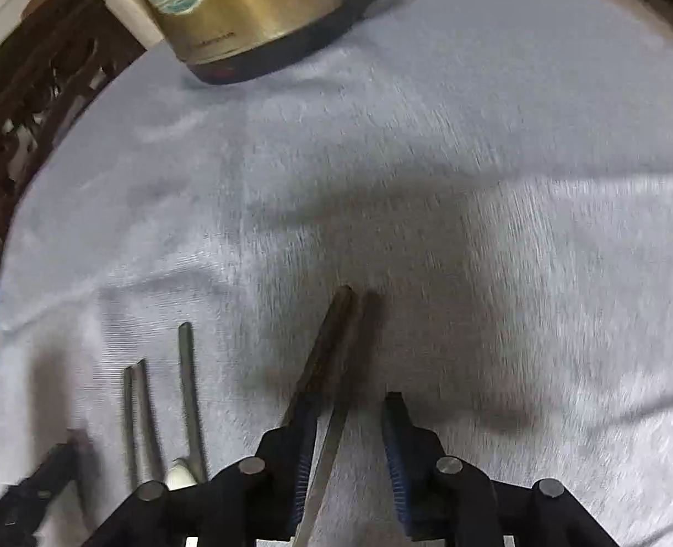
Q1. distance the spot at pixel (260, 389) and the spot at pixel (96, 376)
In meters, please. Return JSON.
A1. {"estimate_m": 0.116}

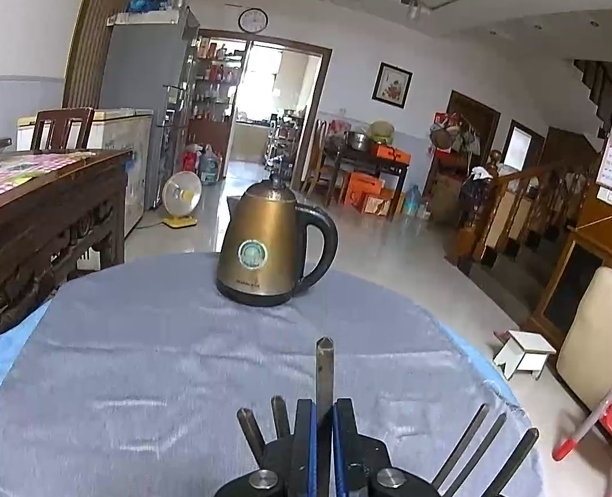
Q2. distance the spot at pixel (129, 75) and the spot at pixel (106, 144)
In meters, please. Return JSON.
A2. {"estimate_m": 1.348}

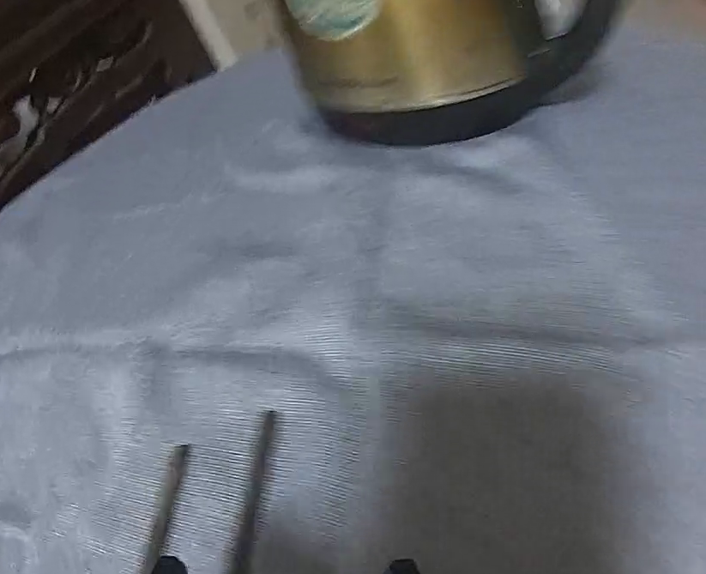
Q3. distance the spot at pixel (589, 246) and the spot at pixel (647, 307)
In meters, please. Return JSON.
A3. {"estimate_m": 0.038}

